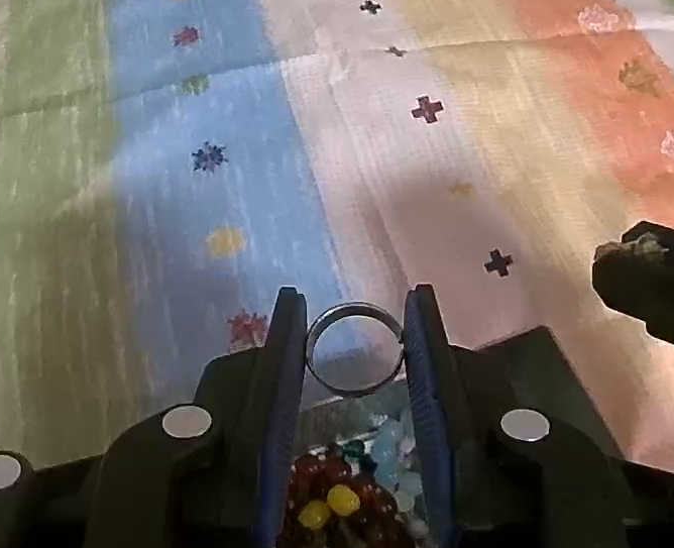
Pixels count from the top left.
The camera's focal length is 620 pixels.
Prompt: need distance the spot at (73,361) to the spot at (245,250)
In mm, please. Leave out the unit.
Response: 112

Prompt: How far would I have to move to get from the spot at (356,57) to the spot at (665,291) in a straight line (mm)? Leave out the unit.
Response: 317

Prompt: The spot at (476,433) and the spot at (245,250): which of them is farther from the lens?
Response: spot at (245,250)

